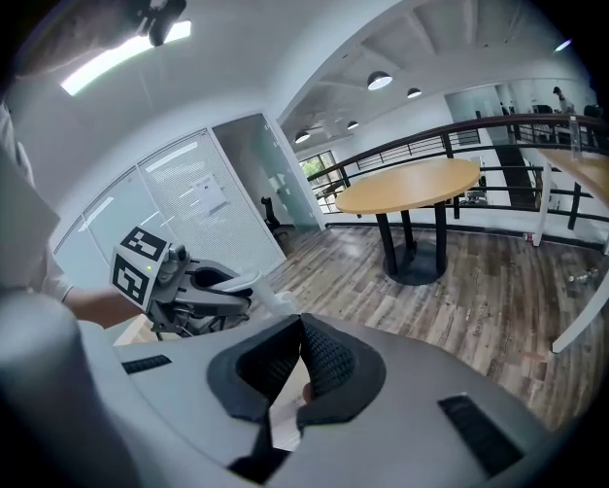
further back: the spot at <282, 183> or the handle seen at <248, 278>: spot at <282, 183>
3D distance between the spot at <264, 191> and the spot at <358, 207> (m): 3.09
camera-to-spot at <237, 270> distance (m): 2.03
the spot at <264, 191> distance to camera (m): 3.36
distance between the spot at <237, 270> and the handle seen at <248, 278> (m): 2.08
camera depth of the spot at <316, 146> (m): 6.02
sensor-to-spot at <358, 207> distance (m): 0.75
